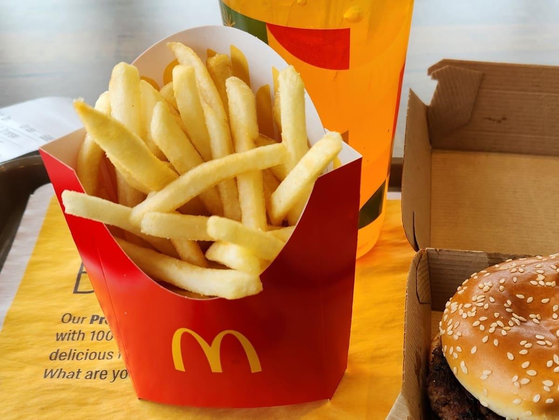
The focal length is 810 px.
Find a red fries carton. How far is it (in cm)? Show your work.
Location: (221, 328)
Opposite edges: (177, 34), (258, 404)
Apparent size = sqrt((258 - 177)^2 + (404 - 34)^2) = 379 px
Actual size: about 14.4 cm
Distance = focal length * actual size / apparent size = 810 * 14.4 / 379 = 30.8 cm
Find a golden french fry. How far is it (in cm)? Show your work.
Location: (209, 178)
Opposite edges: (131, 215), (282, 145)
Apparent size = sqrt((282 - 131)^2 + (215 - 145)^2) = 166 px
Actual size: about 5.9 cm
Distance = focal length * actual size / apparent size = 810 * 5.9 / 166 = 28.8 cm
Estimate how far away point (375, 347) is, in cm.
36.1
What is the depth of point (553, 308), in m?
0.319
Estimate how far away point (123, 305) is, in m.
0.304
